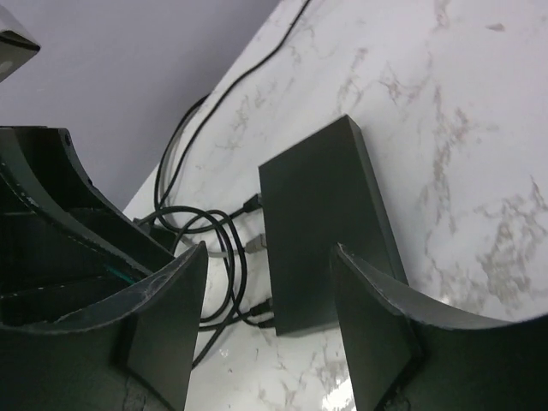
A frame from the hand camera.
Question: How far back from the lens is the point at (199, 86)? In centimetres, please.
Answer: 52.9 cm

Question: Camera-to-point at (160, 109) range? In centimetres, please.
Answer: 52.8 cm

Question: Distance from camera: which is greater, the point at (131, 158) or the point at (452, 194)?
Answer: the point at (131, 158)

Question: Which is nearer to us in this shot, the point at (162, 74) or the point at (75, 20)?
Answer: the point at (75, 20)

